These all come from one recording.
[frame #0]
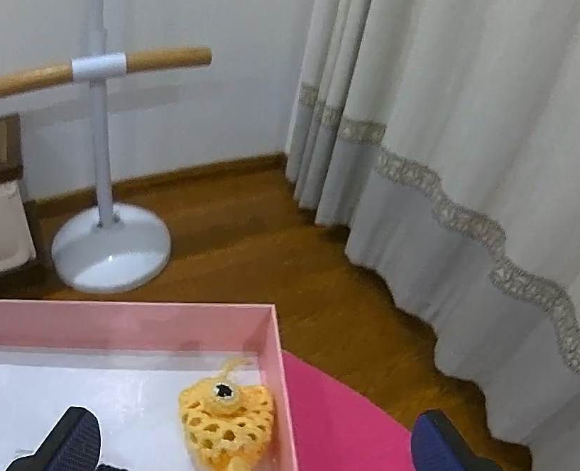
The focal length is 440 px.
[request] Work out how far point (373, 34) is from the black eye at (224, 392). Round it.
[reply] Around 4 feet
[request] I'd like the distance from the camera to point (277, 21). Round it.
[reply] Around 5 feet
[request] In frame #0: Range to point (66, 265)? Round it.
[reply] Around 4 feet
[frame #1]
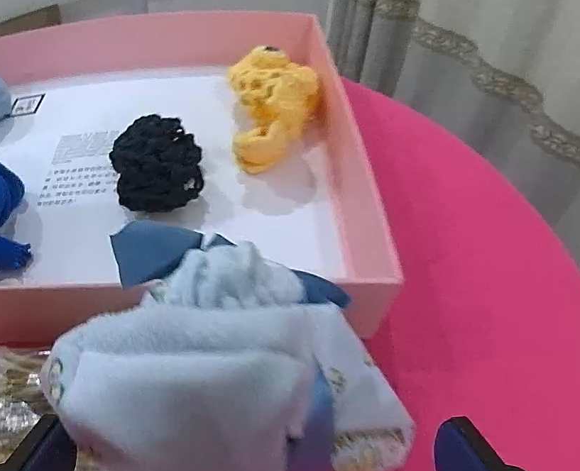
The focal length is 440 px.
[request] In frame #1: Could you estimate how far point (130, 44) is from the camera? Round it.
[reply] Around 1 foot
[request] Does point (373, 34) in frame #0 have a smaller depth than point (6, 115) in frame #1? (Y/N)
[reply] N
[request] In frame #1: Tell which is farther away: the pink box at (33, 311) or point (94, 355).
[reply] The pink box at (33, 311)
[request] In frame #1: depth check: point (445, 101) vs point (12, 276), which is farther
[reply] Point (445, 101)
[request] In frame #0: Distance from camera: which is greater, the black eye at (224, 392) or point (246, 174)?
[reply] Point (246, 174)
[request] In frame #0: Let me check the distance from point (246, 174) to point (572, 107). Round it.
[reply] Around 4 feet
